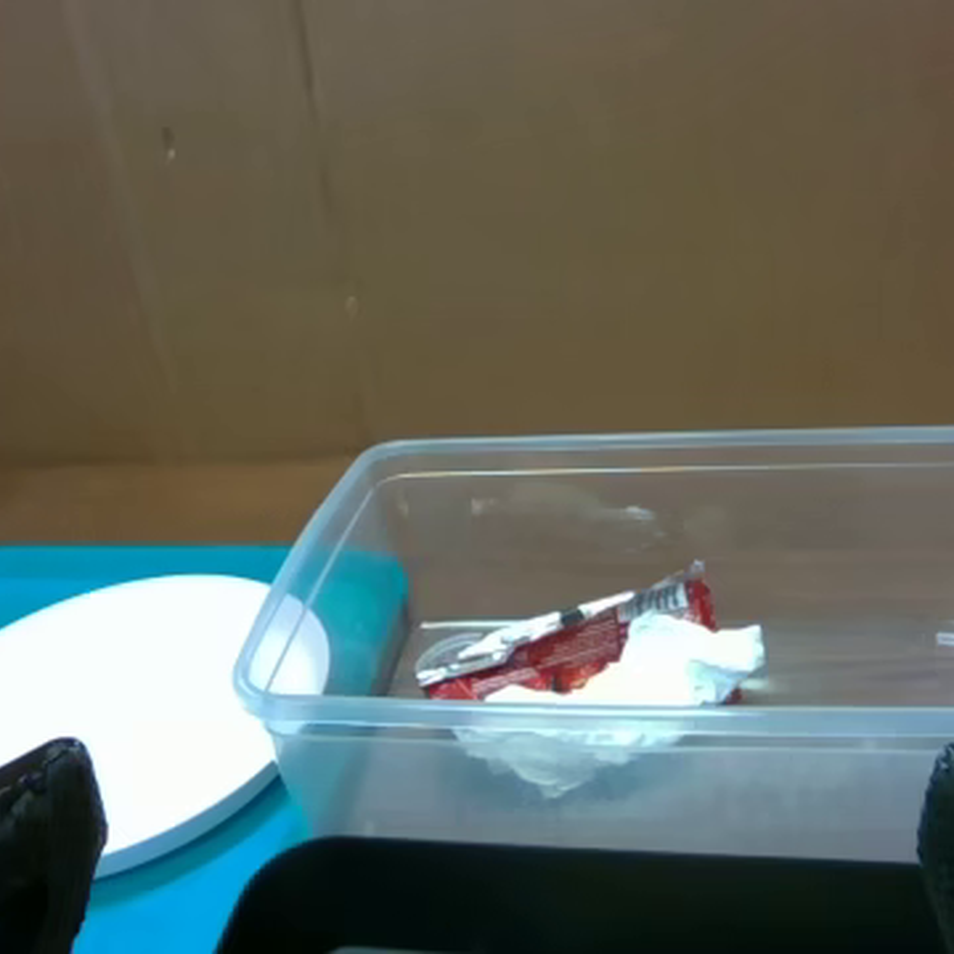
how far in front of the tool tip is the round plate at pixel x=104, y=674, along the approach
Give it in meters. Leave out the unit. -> 0.260
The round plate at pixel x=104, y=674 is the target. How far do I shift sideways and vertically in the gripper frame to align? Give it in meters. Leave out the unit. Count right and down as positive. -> (-0.195, 0.187)
